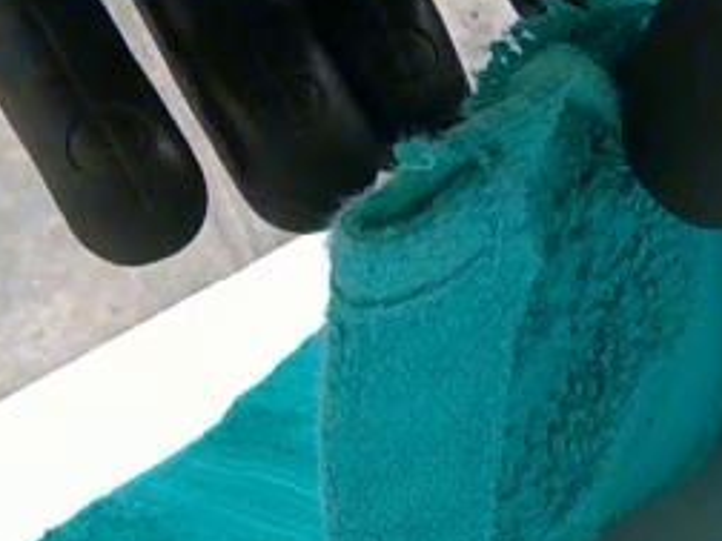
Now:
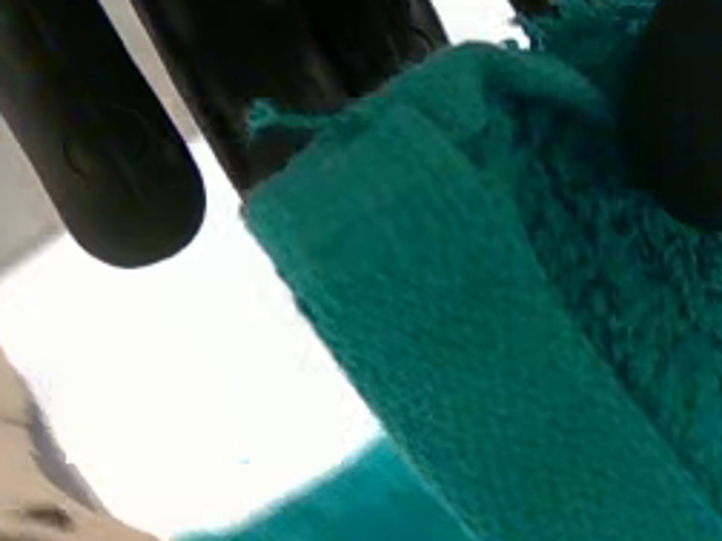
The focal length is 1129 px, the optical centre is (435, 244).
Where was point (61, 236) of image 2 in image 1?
[1, 400]
